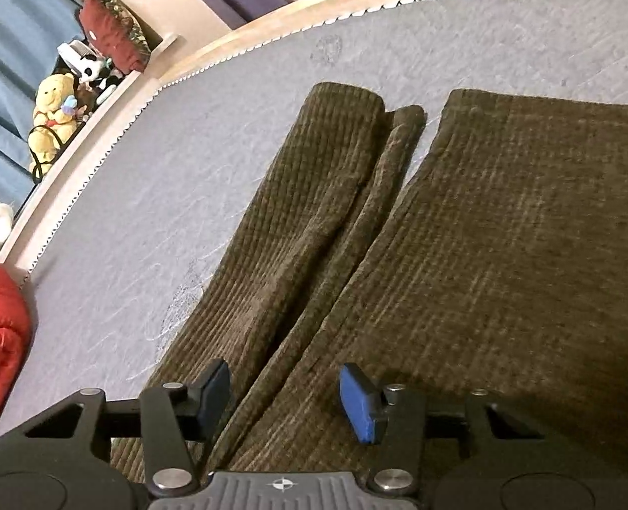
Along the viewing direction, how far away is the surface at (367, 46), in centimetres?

39.5 centimetres

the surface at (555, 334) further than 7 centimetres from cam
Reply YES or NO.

YES

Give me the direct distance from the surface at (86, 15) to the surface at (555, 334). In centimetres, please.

150.2 centimetres

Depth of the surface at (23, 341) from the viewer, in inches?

25.7 inches

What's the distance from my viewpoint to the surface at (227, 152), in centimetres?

45.2 centimetres

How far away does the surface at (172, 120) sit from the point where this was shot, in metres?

0.773 metres

